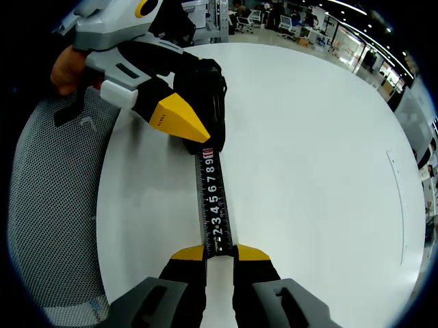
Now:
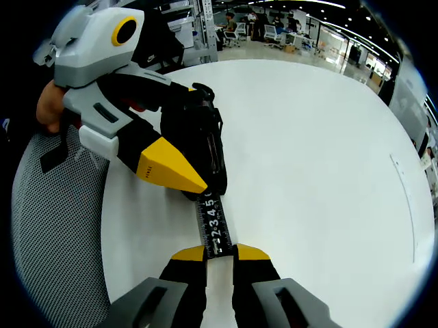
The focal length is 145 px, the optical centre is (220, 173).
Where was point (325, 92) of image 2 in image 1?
[330, 84]
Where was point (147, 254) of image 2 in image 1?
[142, 210]
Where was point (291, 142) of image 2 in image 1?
[291, 119]
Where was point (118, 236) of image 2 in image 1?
[115, 194]
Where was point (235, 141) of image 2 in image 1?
[238, 111]
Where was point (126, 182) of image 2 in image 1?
[130, 142]
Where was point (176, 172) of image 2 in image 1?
[183, 122]
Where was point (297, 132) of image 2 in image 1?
[298, 111]
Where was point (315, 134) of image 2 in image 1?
[315, 117]
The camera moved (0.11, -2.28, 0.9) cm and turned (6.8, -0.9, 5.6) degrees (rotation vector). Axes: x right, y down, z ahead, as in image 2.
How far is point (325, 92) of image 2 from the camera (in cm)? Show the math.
In image 1: (330, 84)
Lens distortion: too large to triangulate
Depth by eye ≈ 24.2 cm
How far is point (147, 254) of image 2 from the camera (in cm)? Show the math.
In image 1: (142, 210)
Lens distortion: too large to triangulate
Depth by eye ≈ 12.4 cm
